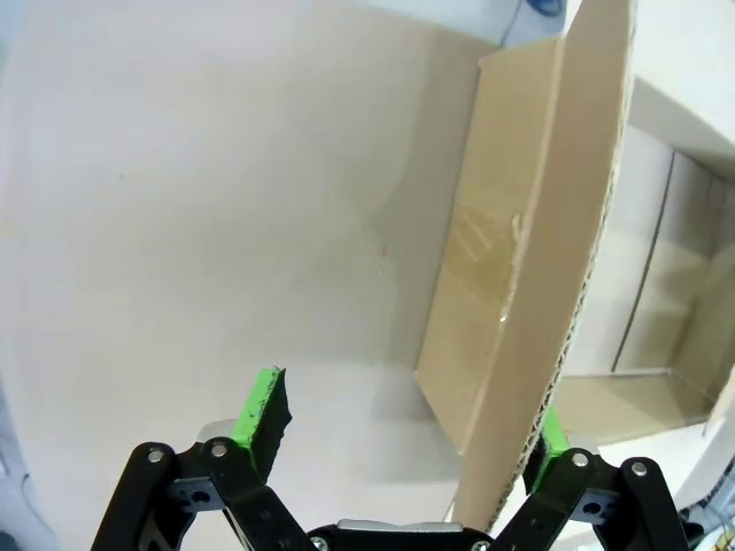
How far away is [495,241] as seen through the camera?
212 millimetres

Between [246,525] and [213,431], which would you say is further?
[213,431]

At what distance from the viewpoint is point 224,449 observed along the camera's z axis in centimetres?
9.6

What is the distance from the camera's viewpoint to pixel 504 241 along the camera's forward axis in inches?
8.02

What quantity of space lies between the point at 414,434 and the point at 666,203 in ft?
1.070

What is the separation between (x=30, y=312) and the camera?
24.4 cm

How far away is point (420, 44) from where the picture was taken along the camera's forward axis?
0.815ft

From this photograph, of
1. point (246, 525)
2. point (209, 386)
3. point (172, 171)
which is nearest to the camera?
point (246, 525)

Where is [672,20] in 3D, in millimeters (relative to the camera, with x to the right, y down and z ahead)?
(191, -164, 172)

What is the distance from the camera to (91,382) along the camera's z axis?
0.889 feet

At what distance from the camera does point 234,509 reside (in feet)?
0.250

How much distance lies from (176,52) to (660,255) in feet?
1.471

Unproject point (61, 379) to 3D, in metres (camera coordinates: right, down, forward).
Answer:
(-0.245, 0.078, 0.264)

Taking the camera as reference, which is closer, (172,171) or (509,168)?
(509,168)

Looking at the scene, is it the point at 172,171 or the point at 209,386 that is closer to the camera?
the point at 172,171

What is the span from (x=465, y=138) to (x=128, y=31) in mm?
244

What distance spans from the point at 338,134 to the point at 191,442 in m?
0.264

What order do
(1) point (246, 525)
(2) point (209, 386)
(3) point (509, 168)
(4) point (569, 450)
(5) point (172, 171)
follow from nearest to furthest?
(1) point (246, 525), (4) point (569, 450), (3) point (509, 168), (5) point (172, 171), (2) point (209, 386)

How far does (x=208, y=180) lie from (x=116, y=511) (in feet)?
0.715

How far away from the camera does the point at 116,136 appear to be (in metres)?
0.226

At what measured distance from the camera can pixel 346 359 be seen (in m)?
0.310

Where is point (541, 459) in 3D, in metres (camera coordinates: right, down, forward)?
(0.049, 0.050, 0.104)

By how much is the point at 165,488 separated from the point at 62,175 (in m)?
0.244
